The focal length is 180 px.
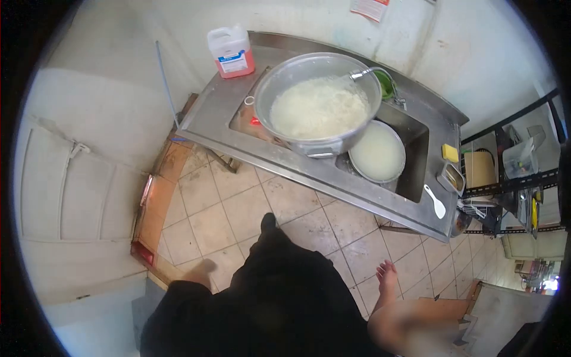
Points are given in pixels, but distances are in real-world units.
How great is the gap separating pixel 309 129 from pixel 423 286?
1957mm

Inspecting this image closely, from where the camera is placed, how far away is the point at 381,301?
0.479 m

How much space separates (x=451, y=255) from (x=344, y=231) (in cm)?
139.3

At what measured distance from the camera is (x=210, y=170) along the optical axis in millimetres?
1647

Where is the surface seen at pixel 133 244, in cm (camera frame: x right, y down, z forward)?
(-193.0, 70.0, 145.5)

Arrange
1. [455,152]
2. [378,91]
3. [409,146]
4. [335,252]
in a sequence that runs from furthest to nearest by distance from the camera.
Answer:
[335,252] > [409,146] > [455,152] > [378,91]

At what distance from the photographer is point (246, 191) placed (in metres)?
1.609

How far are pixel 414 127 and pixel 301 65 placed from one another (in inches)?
28.80

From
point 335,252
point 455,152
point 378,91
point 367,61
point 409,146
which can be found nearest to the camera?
point 378,91

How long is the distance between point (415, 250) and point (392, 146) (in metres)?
1.179

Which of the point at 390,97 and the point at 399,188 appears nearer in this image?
the point at 390,97

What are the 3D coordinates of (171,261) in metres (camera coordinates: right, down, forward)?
(-1.290, 0.788, 1.476)

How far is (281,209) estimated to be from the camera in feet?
5.116

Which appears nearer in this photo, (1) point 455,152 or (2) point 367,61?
(1) point 455,152

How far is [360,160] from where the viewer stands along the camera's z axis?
0.917 metres

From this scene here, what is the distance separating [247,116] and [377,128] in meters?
0.709

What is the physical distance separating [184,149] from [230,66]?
1.280 m

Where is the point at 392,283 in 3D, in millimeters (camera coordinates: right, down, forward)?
(344, 345, 511)

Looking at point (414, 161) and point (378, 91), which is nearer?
point (378, 91)

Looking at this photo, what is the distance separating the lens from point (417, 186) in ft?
2.476

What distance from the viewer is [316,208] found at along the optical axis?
1574mm

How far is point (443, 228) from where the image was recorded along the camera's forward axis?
66.4cm

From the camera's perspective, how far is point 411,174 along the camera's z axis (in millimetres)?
894
